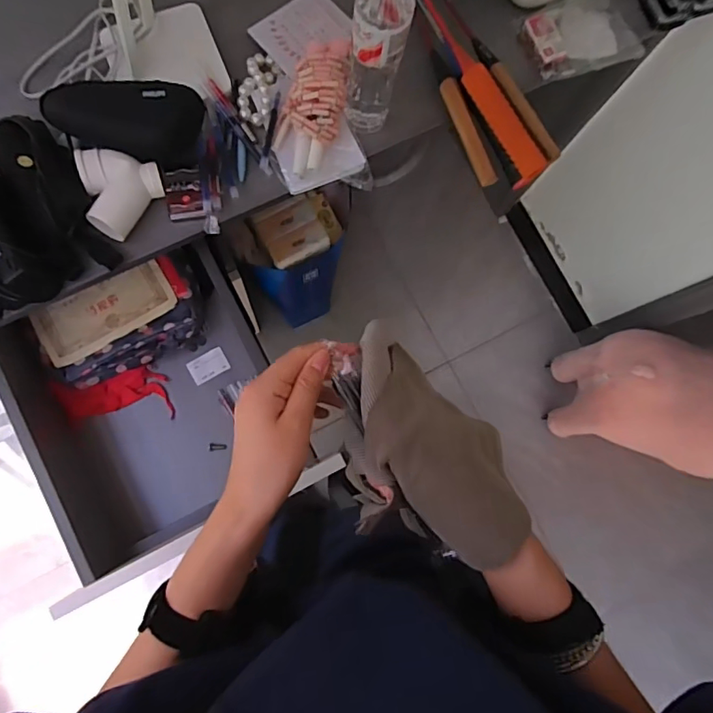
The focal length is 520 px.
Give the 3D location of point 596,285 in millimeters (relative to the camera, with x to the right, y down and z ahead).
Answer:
(621, -184, 1382)

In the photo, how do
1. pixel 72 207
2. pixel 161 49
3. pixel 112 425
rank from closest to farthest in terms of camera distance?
pixel 72 207 < pixel 161 49 < pixel 112 425

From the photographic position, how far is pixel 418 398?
0.359m

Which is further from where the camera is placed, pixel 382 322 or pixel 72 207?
pixel 382 322

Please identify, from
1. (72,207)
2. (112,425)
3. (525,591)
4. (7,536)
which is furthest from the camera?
(7,536)

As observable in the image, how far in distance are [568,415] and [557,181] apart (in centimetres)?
59.2

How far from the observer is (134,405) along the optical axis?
81.9 centimetres

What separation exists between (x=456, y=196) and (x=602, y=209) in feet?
1.336

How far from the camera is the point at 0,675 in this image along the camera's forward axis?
1.207 m

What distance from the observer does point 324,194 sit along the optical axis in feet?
3.973

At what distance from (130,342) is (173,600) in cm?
54.8

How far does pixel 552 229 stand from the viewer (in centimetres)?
141.1

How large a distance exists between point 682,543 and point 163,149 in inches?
62.49

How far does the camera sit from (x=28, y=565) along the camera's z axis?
1234 millimetres

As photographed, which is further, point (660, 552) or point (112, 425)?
point (660, 552)

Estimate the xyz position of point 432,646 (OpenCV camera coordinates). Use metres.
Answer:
(0.042, 0.160, 0.283)

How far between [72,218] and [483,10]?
0.635 m

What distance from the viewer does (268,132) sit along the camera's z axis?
68.0cm

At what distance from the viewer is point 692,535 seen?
1442 mm

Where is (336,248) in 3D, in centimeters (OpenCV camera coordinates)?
(-4.8, -24.9, 119.6)

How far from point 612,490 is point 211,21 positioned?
143.3cm

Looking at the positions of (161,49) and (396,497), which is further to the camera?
(161,49)

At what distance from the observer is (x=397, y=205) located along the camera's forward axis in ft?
4.838
